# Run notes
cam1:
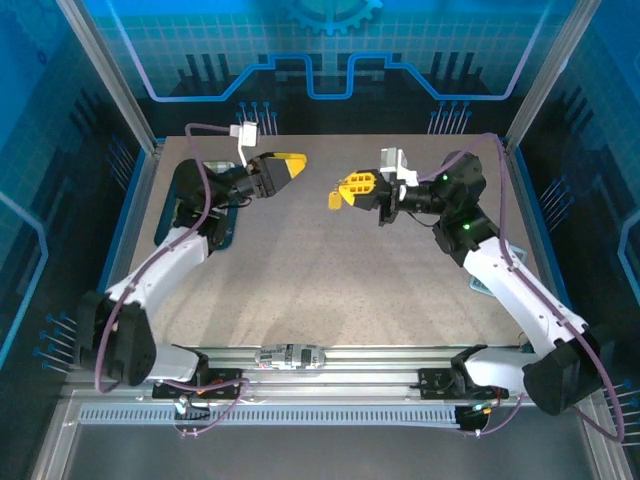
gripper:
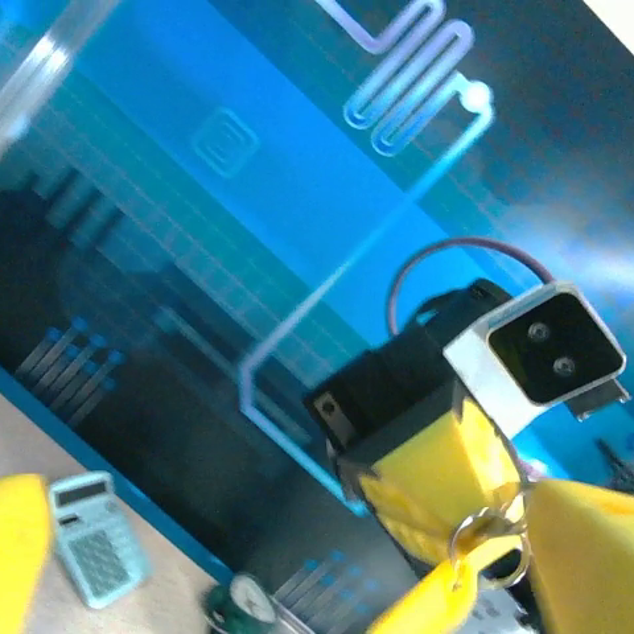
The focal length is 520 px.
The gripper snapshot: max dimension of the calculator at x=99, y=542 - 150 mm
